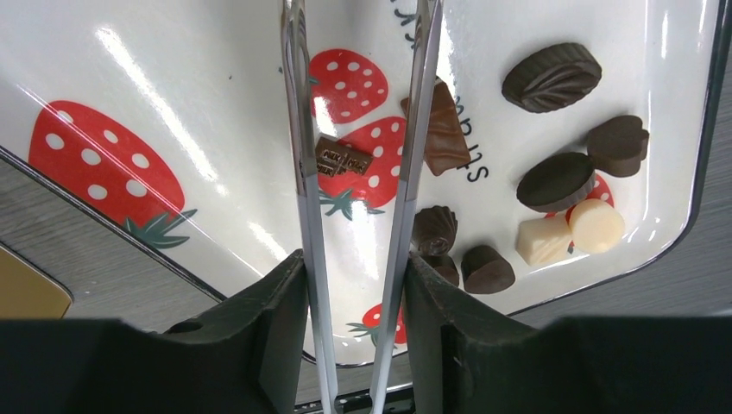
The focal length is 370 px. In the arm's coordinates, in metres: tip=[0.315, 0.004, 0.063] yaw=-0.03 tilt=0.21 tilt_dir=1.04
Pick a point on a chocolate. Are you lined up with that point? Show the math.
Chocolate: pixel (555, 77)
Spot straight below the gripper: (344, 184)
Error right in the image ~ 0.082 m
Error up in the image ~ 0.057 m
Image right, in the arm's axes = (cos(yaw), sin(yaw)) = (cos(-0.03), sin(-0.03)) = (1.000, -0.030)
Image up, in the arm's axes = (-sin(yaw), cos(yaw)) = (0.030, 1.000)
Move = error right * image right + error up * image up = 0.082 * (1.000, -0.030) + 0.057 * (0.030, 1.000) = (0.084, 0.055) m
Target = tip + move = (0.315, 0.004) + (0.084, 0.055) = (0.399, 0.059) m
Length of the move = sqrt(0.084**2 + 0.055**2) = 0.100 m
Lined up (within 0.02 m)? 0.100 >= 0.02, so no
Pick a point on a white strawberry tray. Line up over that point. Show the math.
White strawberry tray: pixel (143, 108)
Spot straight below the gripper: (344, 184)
Error right in the image ~ -0.080 m
Error up in the image ~ 0.045 m
Image right, in the arm's axes = (cos(yaw), sin(yaw)) = (cos(-0.03), sin(-0.03)) = (1.000, -0.030)
Image up, in the arm's axes = (-sin(yaw), cos(yaw)) = (0.030, 1.000)
Move = error right * image right + error up * image up = -0.080 * (1.000, -0.030) + 0.045 * (0.030, 1.000) = (-0.079, 0.047) m
Target = tip + move = (0.315, 0.004) + (-0.079, 0.047) = (0.236, 0.051) m
Length of the move = sqrt((-0.079)**2 + 0.047**2) = 0.092 m
Lined up before the move (within 0.02 m)? 0.092 >= 0.02, so no
